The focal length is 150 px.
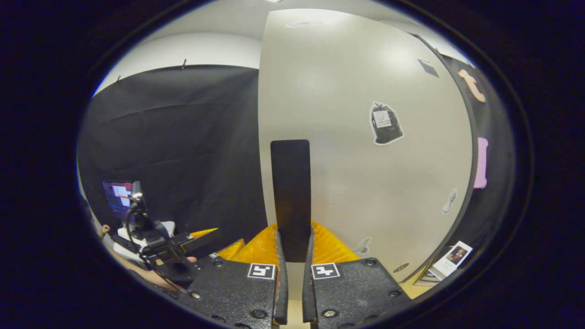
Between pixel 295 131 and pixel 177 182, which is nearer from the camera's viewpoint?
pixel 295 131

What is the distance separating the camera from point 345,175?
0.15 m

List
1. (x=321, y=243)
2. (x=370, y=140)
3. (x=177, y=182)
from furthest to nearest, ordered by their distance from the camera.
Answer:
(x=177, y=182), (x=370, y=140), (x=321, y=243)

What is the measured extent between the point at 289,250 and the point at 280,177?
3.19 inches

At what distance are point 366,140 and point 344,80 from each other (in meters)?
0.09

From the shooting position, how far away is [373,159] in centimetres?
14.2

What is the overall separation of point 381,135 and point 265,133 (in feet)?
0.43

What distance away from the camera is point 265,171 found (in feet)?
0.54

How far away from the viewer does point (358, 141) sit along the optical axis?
0.14 m

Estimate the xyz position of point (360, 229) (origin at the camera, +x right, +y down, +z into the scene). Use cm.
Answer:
(8.2, 8.5, 15.1)

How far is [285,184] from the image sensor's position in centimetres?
11.7

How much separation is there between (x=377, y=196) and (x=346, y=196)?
36 millimetres

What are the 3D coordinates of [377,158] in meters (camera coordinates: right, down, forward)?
(0.091, -0.012, 0.141)

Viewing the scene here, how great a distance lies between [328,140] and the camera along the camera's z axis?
0.493ft

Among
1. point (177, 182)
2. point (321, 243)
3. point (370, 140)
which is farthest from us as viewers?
point (177, 182)

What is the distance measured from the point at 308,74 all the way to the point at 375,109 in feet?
0.30

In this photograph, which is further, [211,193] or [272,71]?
[211,193]

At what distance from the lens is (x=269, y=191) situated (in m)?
0.17

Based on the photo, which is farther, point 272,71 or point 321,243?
point 272,71

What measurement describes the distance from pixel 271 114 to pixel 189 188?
47.4 centimetres

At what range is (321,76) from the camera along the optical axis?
0.14m

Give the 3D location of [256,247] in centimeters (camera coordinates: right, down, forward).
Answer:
(-2.8, 6.9, 9.5)

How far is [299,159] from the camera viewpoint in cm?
11.3
